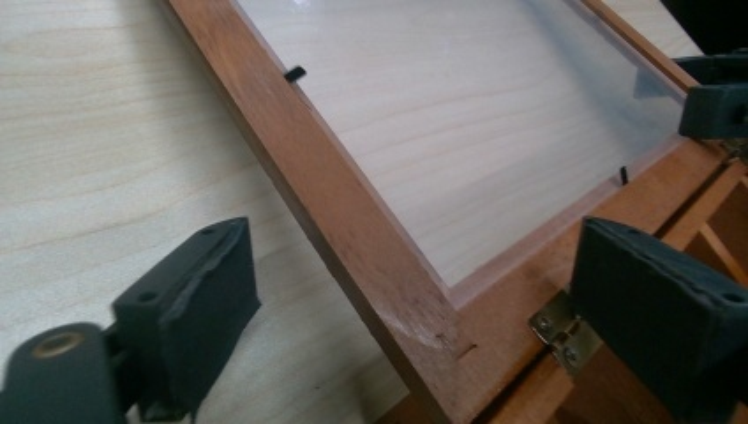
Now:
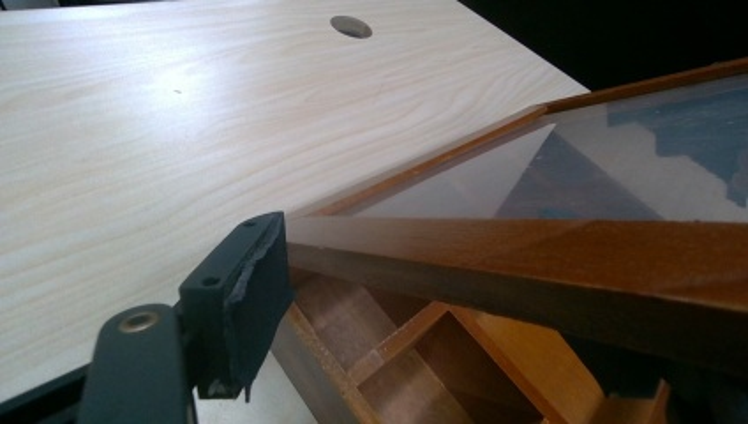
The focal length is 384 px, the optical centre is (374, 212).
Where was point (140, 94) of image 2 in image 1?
out of view
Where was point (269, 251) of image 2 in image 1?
on the gripper
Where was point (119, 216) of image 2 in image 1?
[65, 185]
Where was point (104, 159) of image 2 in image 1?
[54, 52]
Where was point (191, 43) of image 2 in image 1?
out of view
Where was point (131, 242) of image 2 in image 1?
[83, 251]
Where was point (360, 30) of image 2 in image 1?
out of view
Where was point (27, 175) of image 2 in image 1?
out of view
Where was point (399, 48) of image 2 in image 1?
out of view
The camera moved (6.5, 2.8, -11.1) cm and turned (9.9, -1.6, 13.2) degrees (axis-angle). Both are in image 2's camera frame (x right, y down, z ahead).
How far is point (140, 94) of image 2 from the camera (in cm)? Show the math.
Same point in image 1: out of view, so can't triangulate
Depth ≈ 28.2 cm
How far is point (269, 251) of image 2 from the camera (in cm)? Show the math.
Same point in image 1: it moves with the camera, so can't triangulate
Depth ≈ 8.3 cm
